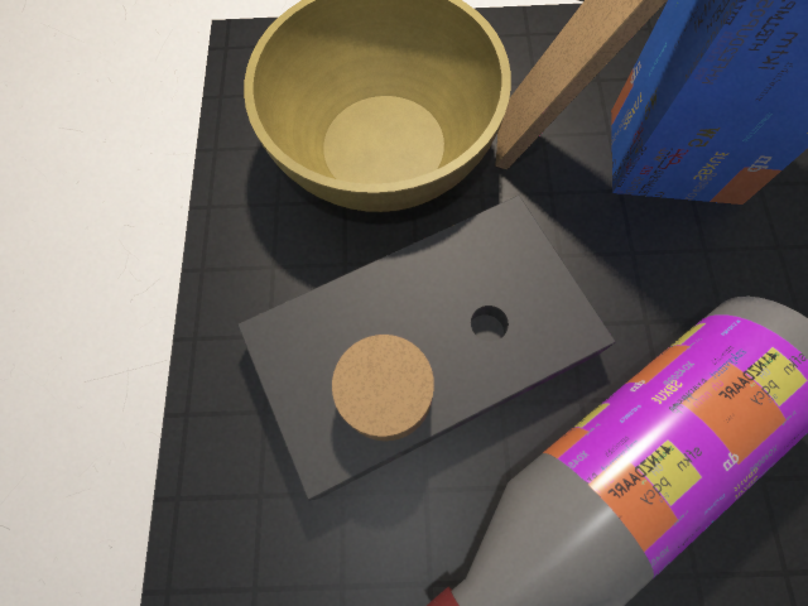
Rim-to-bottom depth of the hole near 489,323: 1.5 centimetres
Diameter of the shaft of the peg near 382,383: 4.5 centimetres
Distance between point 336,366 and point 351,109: 18.6 centimetres
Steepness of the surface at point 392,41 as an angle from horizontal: 63°
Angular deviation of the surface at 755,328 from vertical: 56°
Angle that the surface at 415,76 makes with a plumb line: 38°
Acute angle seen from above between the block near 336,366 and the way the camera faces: 68°
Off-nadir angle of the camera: 20°
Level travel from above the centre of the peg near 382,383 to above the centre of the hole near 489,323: 6.2 centimetres
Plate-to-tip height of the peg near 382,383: 2.5 centimetres
